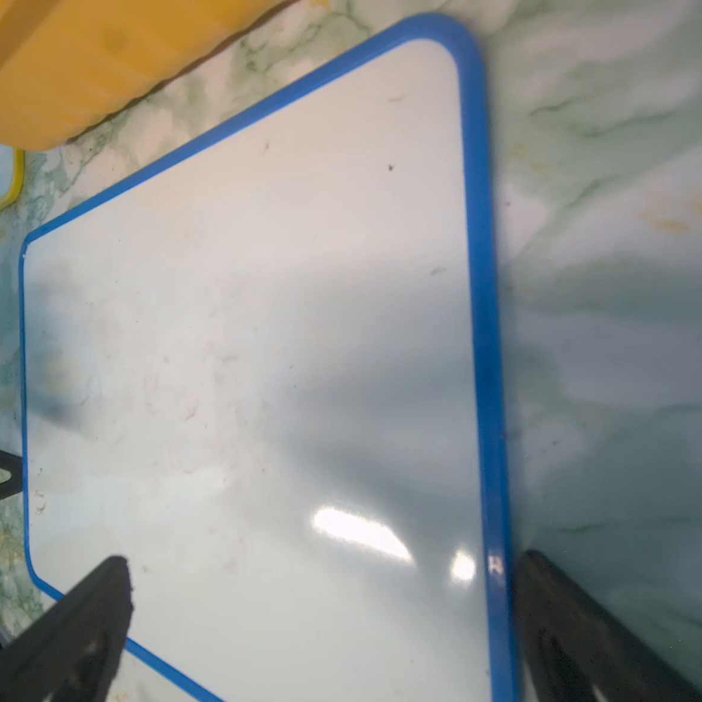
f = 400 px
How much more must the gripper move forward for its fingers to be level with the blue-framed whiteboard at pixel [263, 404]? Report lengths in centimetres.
5.7 centimetres
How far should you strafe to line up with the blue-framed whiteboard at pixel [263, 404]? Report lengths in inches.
left: 0.6 inches
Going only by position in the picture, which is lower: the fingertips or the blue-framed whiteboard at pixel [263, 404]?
the fingertips
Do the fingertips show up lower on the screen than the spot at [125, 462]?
yes
